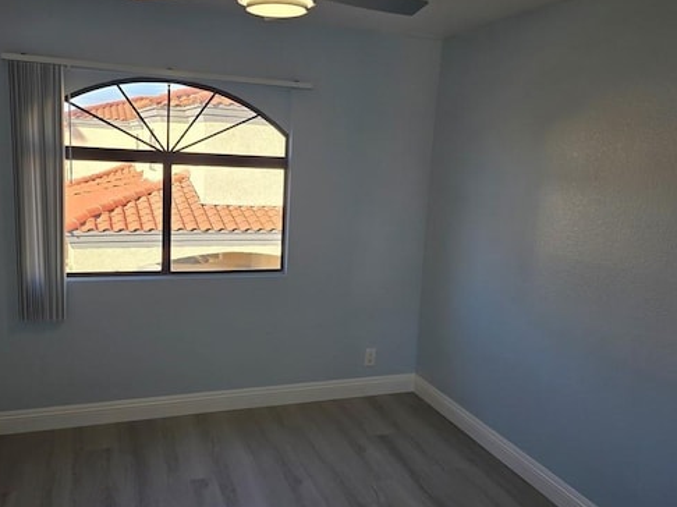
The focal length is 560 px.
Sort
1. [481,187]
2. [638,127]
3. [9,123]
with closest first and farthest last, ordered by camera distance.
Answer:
1. [638,127]
2. [9,123]
3. [481,187]

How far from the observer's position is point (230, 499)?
270cm

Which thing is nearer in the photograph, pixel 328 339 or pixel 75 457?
pixel 75 457

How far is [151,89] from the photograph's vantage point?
10.6ft

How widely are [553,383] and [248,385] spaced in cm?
186

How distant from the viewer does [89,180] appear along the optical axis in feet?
10.4

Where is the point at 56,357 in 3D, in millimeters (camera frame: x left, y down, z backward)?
(1629, 599, -3195)

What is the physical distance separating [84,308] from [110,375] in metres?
0.44

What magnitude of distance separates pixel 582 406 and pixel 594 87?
1.50m

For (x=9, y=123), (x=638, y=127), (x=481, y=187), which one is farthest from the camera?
(x=481, y=187)

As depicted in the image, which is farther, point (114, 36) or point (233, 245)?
point (233, 245)

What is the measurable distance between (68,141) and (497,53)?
2490 mm

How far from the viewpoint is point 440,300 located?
381 centimetres

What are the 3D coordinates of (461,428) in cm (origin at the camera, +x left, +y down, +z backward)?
(-77, 110, -356)

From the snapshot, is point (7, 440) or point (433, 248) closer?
point (7, 440)

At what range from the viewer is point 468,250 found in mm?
3523

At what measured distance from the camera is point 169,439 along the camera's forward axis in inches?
127

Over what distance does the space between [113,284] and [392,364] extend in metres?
1.98

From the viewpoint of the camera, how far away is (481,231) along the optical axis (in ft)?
11.2

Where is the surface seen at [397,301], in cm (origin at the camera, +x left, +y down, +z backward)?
(-42, 34, -397)

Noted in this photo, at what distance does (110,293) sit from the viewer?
3.25 m

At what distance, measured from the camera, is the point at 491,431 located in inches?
131

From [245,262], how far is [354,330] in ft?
2.94
